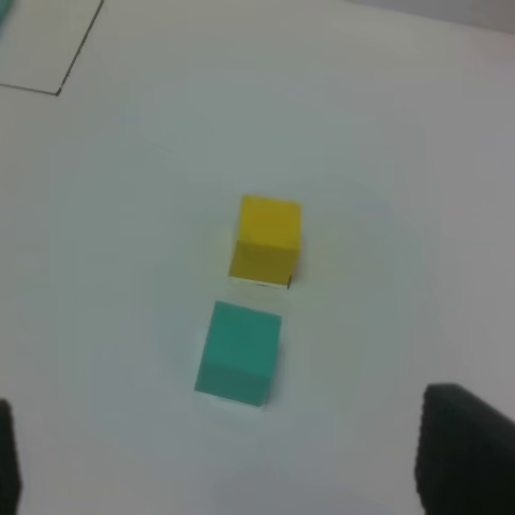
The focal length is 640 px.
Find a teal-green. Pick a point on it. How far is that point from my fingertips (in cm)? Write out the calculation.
Where the fingertips would meet: pixel (210, 427), depth ≈ 12.0 cm
Teal-green: pixel (238, 350), depth ≈ 35.7 cm
Ahead = object depth − fingertip depth = 35.7 − 12.0 = 23.7 cm
Right of the fingertips ≈ 2.5 cm
Down from the fingertips ≈ 1.8 cm
Straight-line distance = √(ahead² + right² + down²) = √(23.7² + 2.5² + 1.8²) = 23.9 cm
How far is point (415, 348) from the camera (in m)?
0.41
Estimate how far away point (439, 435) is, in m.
0.11
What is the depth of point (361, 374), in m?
0.40
